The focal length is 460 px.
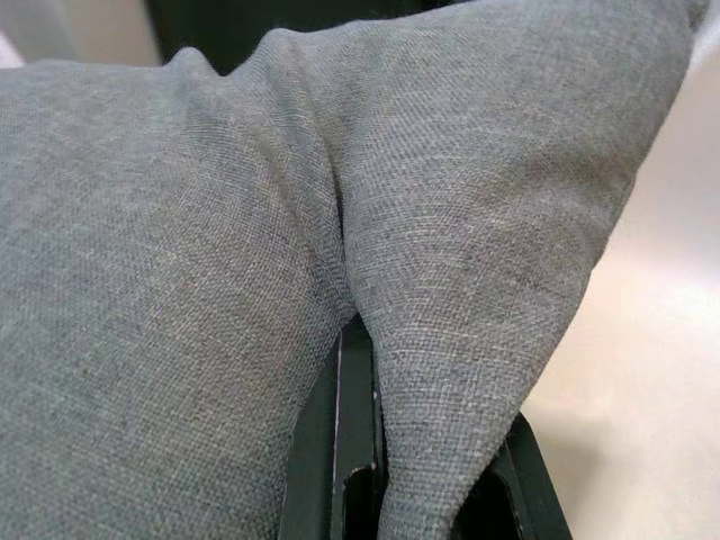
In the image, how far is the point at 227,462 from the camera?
7.8 centimetres

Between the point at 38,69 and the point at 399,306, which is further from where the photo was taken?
the point at 38,69

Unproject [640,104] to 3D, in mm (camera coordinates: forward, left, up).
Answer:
(113, -70, 40)

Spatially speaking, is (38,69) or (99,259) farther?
(38,69)

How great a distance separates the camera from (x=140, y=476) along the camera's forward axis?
0.244 feet

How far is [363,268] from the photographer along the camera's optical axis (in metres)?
0.09

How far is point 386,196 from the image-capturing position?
0.306 feet

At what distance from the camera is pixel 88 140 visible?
0.12 meters

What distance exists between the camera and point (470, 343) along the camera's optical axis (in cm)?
7.1

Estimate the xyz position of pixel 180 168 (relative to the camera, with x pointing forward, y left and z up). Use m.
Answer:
(0.114, 0.045, 0.024)

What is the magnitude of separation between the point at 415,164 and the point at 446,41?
0.04m

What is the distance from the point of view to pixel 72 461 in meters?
0.08

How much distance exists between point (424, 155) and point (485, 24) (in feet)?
0.15

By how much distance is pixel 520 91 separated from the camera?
0.339ft

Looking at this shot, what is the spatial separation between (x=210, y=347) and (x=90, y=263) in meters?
0.03

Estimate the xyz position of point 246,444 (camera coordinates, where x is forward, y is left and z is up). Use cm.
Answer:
(8.1, 2.0, -3.2)

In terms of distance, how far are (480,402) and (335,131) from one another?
7.8 cm

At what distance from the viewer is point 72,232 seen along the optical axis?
0.10 m

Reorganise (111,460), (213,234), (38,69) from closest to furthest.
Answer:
(111,460), (213,234), (38,69)

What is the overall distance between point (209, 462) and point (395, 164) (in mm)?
66

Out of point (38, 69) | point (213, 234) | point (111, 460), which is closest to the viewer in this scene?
point (111, 460)

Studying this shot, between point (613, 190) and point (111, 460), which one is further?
point (613, 190)

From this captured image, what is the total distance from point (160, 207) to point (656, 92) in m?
0.13
